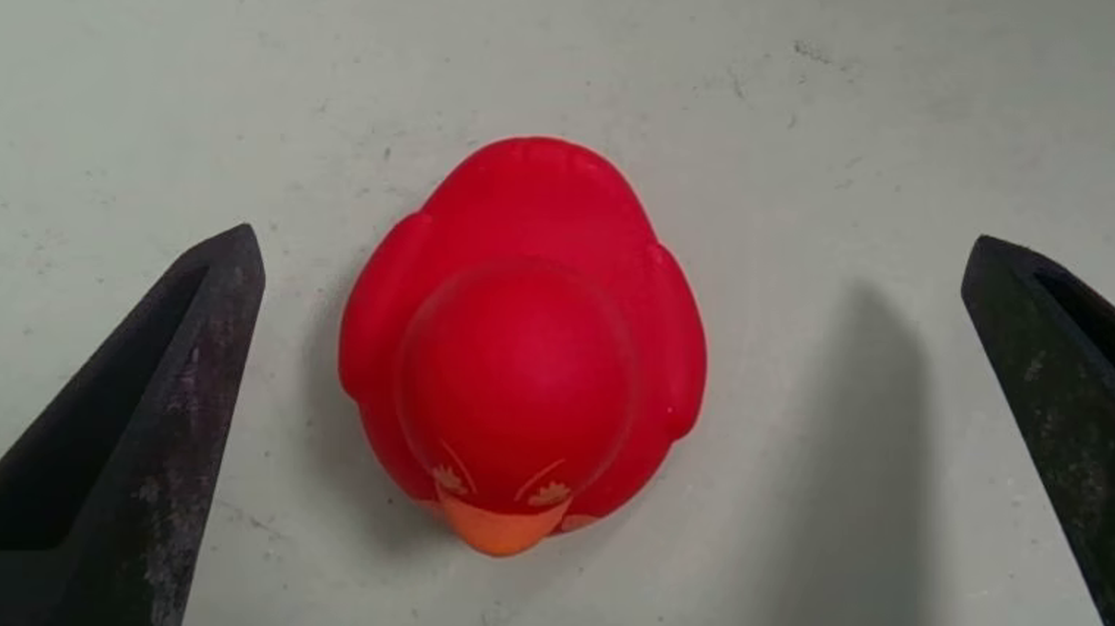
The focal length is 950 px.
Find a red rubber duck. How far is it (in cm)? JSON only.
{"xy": [521, 354], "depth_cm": 9.4}
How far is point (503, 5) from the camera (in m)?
0.155
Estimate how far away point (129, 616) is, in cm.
8.1
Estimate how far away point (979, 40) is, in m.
0.154
